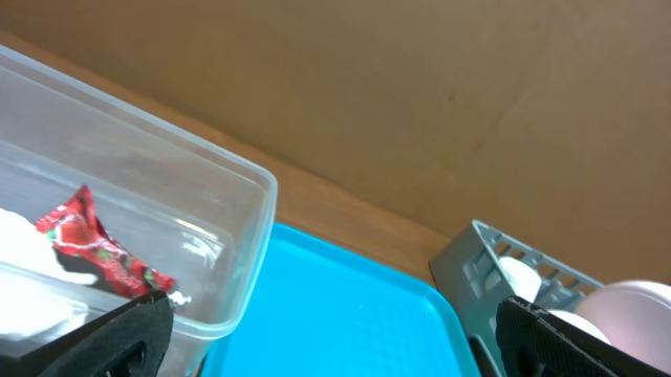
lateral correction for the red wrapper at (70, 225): Left.
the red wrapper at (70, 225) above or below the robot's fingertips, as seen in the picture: Above.
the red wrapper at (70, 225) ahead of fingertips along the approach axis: 157 millimetres.
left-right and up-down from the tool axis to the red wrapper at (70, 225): Left: 212 millimetres, down: 72 millimetres.
